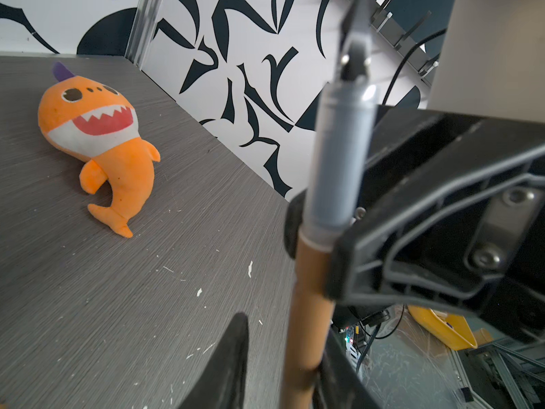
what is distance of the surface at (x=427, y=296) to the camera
About 70 millimetres.
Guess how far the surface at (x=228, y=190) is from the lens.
About 545 millimetres.
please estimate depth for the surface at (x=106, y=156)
About 333 millimetres.
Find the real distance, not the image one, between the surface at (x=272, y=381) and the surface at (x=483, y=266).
About 359 millimetres.
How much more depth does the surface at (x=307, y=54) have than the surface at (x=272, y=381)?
About 206 millimetres.
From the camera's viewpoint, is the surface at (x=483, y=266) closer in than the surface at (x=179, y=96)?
Yes.
